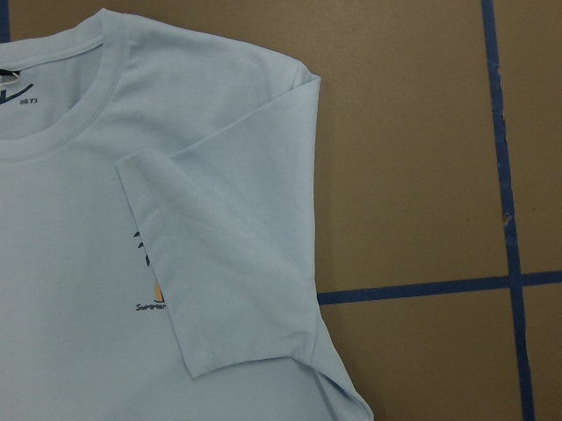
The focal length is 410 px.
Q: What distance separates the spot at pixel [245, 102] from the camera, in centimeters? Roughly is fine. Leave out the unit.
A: 33
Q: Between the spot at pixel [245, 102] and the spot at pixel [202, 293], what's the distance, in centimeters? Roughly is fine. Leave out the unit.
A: 16
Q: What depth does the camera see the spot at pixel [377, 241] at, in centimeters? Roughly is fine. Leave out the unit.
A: 33
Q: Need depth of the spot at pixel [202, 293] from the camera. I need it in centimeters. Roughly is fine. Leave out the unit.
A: 32
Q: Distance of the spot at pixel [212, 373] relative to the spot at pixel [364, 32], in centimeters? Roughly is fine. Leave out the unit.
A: 30
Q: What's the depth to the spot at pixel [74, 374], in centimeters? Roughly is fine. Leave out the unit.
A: 31
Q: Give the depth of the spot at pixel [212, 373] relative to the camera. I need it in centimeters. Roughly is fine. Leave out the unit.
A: 32
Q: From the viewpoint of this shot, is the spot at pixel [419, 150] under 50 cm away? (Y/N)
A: Y
